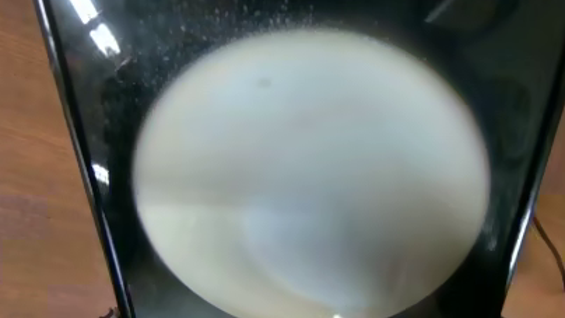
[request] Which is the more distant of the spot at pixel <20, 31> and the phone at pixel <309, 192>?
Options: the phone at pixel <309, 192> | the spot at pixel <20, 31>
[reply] the spot at pixel <20, 31>
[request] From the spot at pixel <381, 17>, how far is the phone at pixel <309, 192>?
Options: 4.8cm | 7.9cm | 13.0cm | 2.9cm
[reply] 2.9cm
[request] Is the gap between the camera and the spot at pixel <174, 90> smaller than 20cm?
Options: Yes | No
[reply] Yes
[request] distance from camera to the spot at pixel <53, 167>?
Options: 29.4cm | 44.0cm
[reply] 29.4cm
